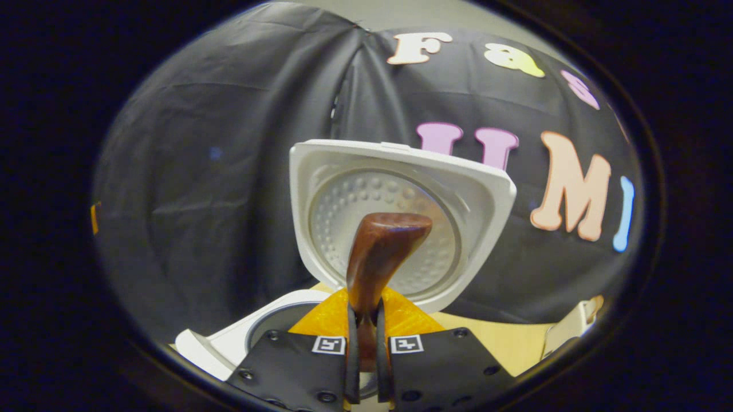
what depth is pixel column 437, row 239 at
15.8 cm
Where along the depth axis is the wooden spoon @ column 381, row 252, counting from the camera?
7.4 cm
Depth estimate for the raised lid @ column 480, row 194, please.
12.8 cm
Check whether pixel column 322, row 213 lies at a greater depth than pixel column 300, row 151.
yes
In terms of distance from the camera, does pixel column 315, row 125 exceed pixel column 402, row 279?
yes
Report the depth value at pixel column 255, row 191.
63.8 cm
